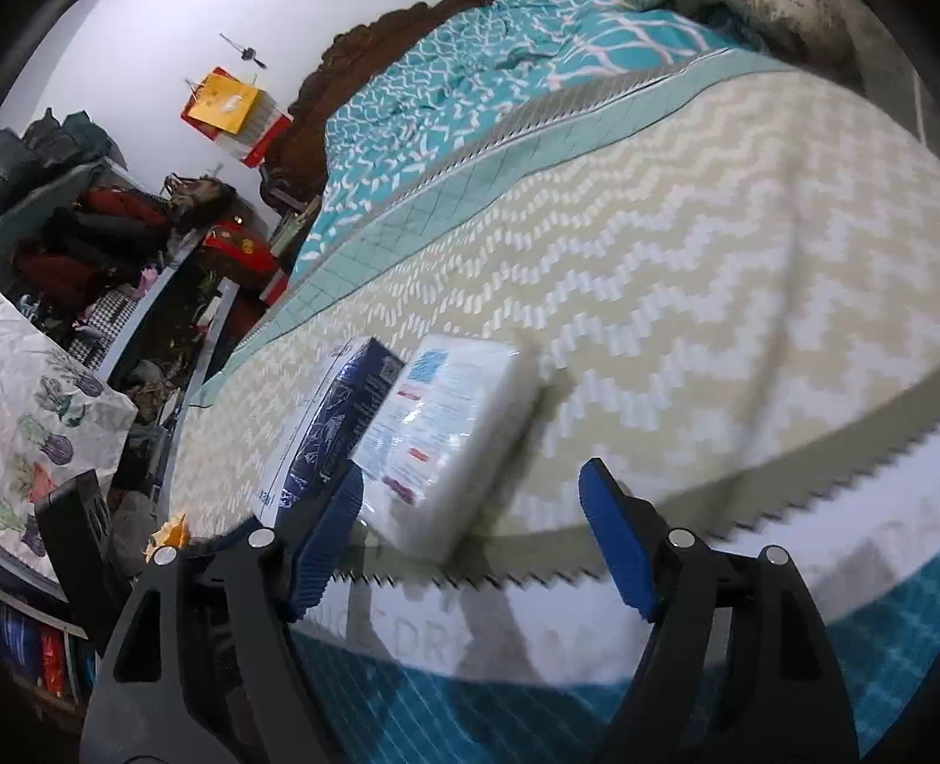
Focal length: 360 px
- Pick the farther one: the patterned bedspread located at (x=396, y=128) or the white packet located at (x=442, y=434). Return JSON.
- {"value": "patterned bedspread"}
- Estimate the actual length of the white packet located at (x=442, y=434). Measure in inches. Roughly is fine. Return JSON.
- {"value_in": 4}
